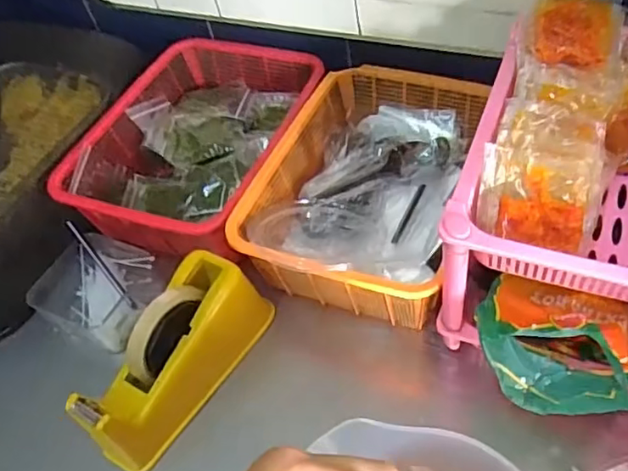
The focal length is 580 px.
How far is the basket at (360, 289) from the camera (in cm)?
65.0
